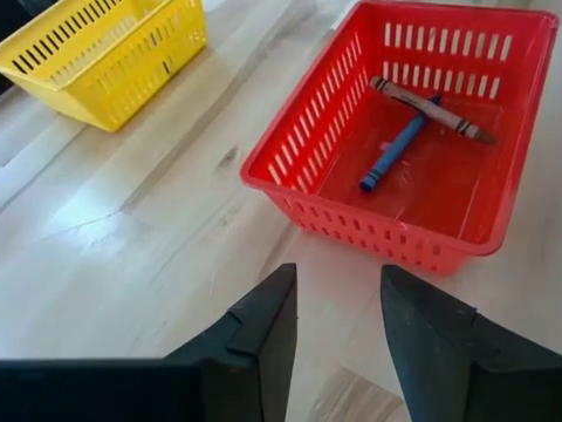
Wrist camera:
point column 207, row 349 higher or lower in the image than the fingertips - lower
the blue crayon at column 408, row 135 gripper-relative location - right by 5 cm / up by 2 cm / forward by 13 cm
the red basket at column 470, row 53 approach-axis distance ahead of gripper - 15 cm
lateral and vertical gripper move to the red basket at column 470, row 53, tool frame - right by 9 cm / up by 7 cm
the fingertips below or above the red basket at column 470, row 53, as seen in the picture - below
